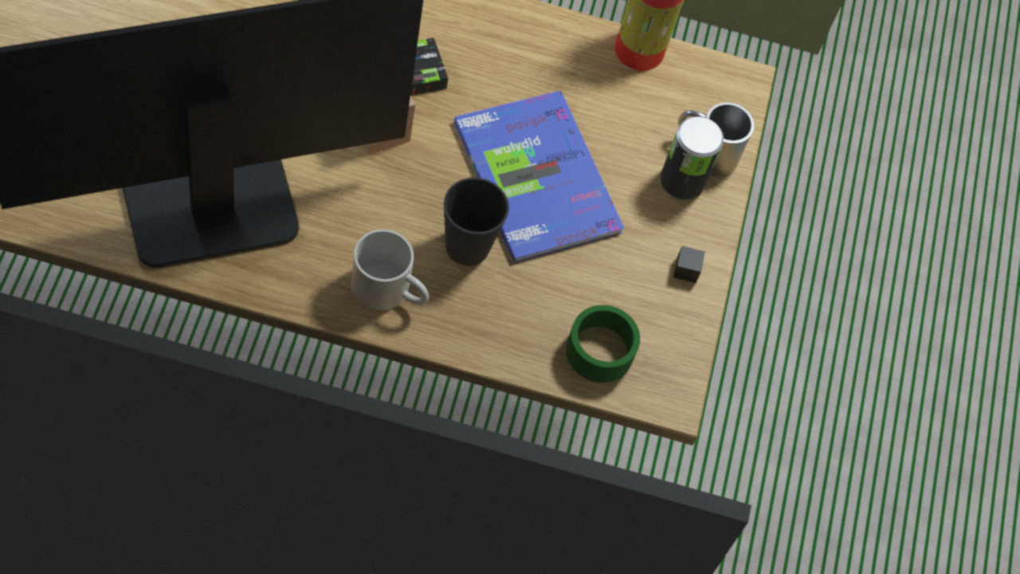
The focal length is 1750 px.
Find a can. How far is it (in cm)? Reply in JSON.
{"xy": [691, 158], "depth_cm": 240.3}
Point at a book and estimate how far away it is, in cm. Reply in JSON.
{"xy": [539, 174], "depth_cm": 247.1}
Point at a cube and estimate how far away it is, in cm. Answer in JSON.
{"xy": [688, 264], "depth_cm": 241.0}
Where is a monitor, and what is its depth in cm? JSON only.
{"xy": [204, 115], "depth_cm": 215.5}
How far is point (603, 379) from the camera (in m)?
2.34
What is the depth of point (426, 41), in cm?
253.9
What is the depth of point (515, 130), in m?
2.50
